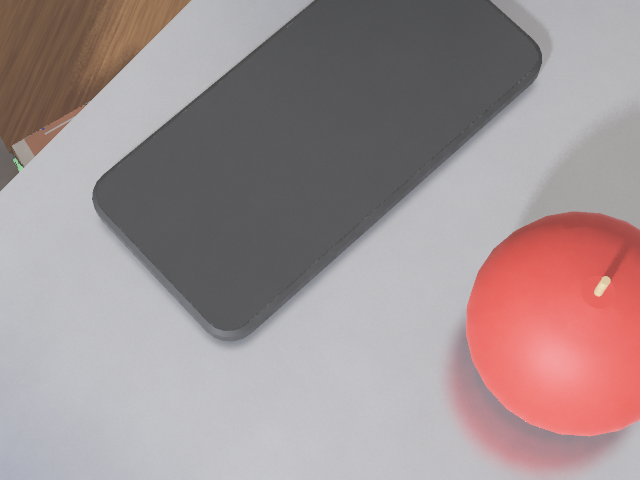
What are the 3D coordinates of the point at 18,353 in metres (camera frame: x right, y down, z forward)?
(-0.095, 0.036, 0.427)

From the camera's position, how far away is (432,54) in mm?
454

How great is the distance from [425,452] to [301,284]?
65mm

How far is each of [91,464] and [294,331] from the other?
0.247ft

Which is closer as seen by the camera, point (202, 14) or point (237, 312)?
point (237, 312)

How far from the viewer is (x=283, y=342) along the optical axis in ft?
1.404

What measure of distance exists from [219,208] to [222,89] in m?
0.043

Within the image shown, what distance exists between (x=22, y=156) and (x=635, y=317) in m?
0.771

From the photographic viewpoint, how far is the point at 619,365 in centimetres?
36.8

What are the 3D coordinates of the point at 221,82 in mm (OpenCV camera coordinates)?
(-33, -53, 450)

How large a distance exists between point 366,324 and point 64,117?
694 mm

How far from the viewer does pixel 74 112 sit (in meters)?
1.078

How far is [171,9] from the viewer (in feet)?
3.924

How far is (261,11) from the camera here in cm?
46.8

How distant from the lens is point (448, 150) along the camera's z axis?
0.443 metres

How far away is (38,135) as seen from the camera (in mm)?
1071

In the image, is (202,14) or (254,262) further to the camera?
(202,14)

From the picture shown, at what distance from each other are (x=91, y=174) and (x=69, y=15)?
78.1 cm

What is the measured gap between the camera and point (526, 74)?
45.1cm

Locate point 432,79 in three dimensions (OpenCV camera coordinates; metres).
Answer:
(0.038, -0.054, 0.451)
